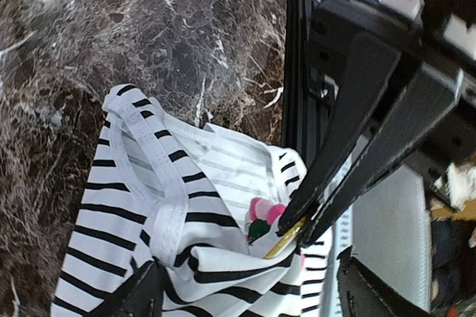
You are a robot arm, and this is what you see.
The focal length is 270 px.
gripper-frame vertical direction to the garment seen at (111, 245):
down
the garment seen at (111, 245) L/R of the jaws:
left
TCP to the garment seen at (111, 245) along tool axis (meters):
0.056
